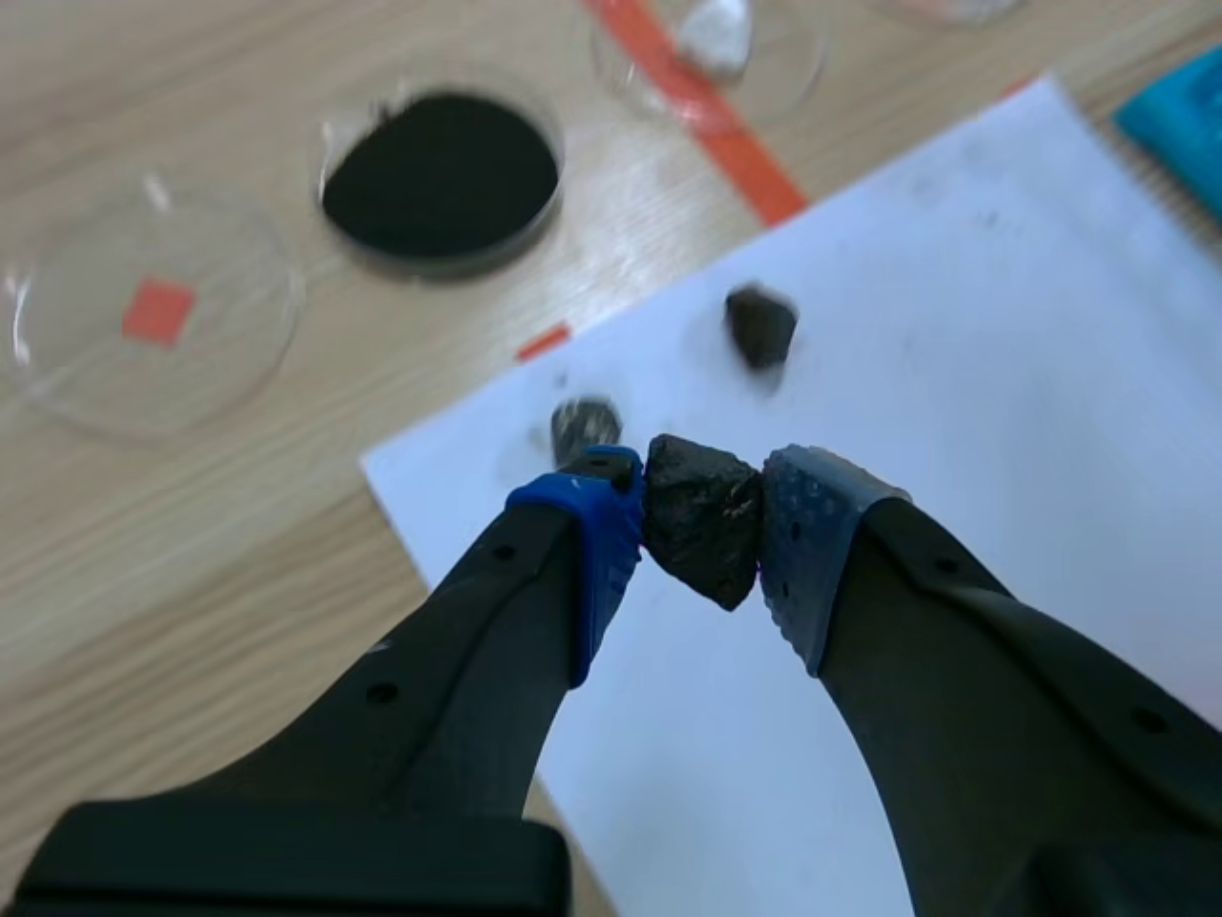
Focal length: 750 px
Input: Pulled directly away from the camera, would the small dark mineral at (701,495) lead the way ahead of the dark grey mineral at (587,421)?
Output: no
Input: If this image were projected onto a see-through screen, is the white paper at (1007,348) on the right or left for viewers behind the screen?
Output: left
